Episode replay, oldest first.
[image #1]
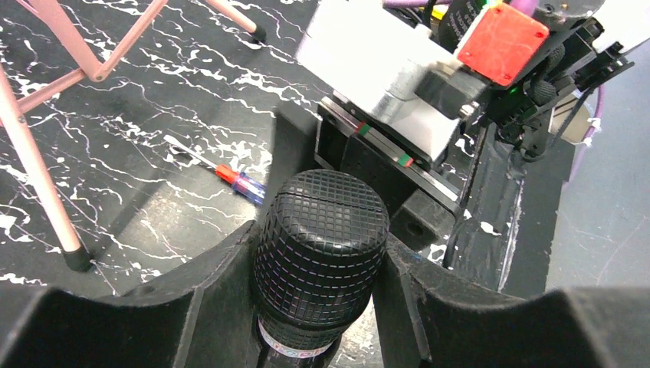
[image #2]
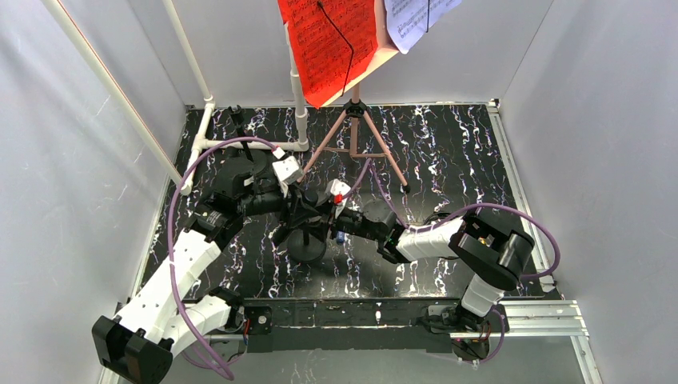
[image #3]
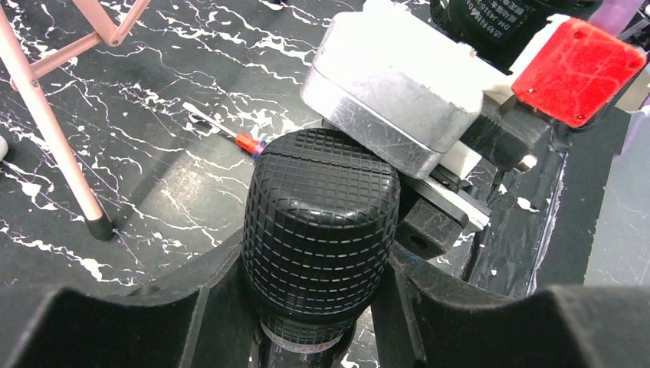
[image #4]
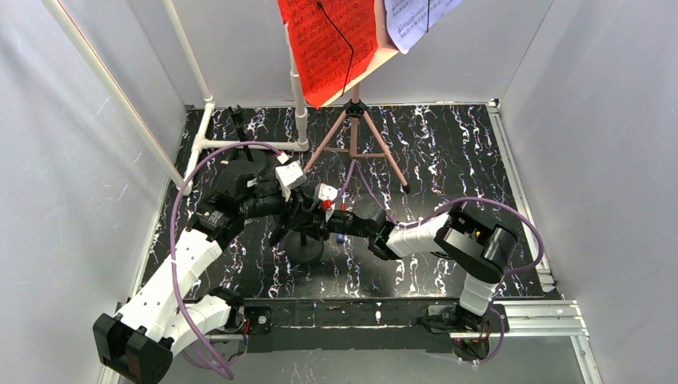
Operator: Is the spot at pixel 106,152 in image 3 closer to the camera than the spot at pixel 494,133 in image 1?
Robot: yes
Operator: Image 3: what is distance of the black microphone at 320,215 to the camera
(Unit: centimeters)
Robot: 7.9 centimetres
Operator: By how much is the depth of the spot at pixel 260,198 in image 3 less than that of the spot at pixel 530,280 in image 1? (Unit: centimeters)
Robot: 30.8 centimetres
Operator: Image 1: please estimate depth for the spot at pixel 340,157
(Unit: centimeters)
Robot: 18.5 centimetres
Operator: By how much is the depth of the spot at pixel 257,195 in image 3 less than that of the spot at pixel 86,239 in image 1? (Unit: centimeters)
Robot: 25.7 centimetres
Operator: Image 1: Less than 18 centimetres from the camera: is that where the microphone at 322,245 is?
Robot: yes
